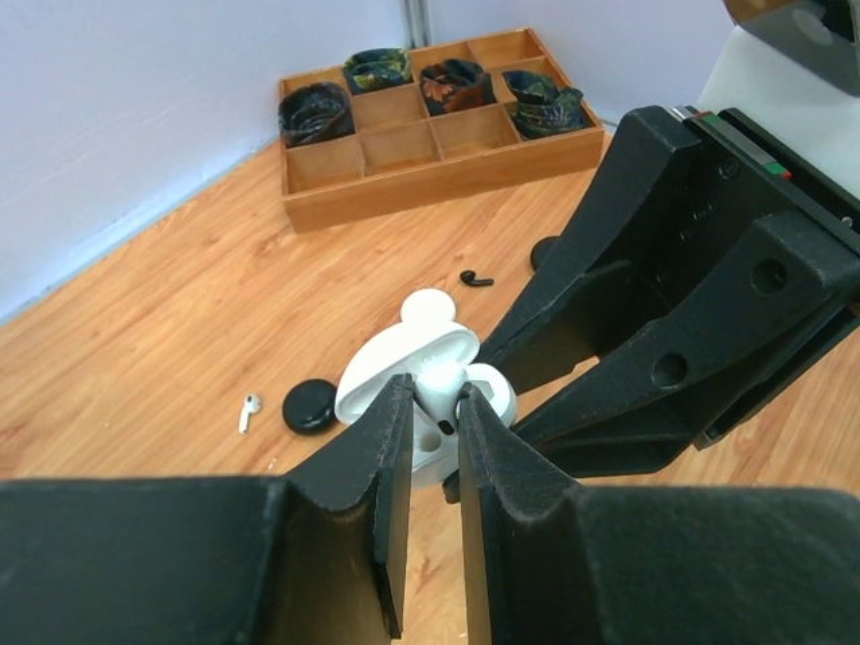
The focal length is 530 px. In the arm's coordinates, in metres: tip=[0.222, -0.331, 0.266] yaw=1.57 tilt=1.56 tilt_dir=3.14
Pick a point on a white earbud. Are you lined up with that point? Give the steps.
White earbud: at (251, 406)
Spot straight below the gripper: (435, 392)
Offset right in the image ≈ -0.186 m
Offset up in the image ≈ 0.142 m (measured parallel to the ground, though from here the point appears below the landing spot)
Image right, in the arm's axes = (cos(yaw), sin(yaw)) = (cos(1.57), sin(1.57)) = (0.001, 1.000)
Image up, in the arm's axes = (-sin(yaw), cos(yaw)) = (-1.000, 0.001)
Move = offset right × image right + offset up × image up = -0.186 × (0.001, 1.000) + 0.142 × (-1.000, 0.001) = (-0.142, -0.186) m
Goal = tip + move = (0.222, -0.331) + (-0.142, -0.186) = (0.080, -0.517) m
Distance to move = √((-0.142)² + (-0.186)²) = 0.234 m
Lined up (within 0.02 m)? 0.234 ≥ 0.02, so no
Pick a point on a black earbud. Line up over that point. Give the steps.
Black earbud: at (470, 278)
Spot straight below the gripper: (435, 392)
Offset right in the image ≈ -0.001 m
Offset up in the image ≈ 0.274 m
Image right, in the arm's axes = (cos(yaw), sin(yaw)) = (cos(1.57), sin(1.57)) = (0.001, 1.000)
Image up, in the arm's axes = (-sin(yaw), cos(yaw)) = (-1.000, 0.001)
Move = offset right × image right + offset up × image up = -0.001 × (0.001, 1.000) + 0.274 × (-1.000, 0.001) = (-0.274, -0.001) m
Goal = tip + move = (0.222, -0.331) + (-0.274, -0.001) = (-0.052, -0.332) m
Distance to move = √((-0.274)² + (-0.001)²) = 0.274 m
Lined up before moving (within 0.02 m)? 0.274 ≥ 0.02, so no
